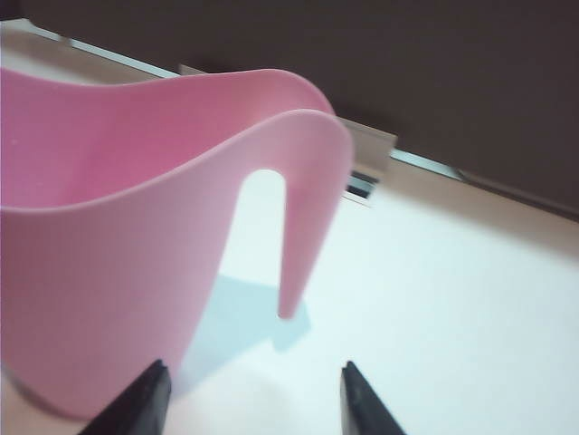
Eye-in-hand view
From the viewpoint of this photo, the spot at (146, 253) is 178 millimetres away.
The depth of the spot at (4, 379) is 277 millimetres.
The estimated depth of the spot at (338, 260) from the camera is 431 millimetres.
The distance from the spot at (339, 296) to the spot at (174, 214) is 249 millimetres.
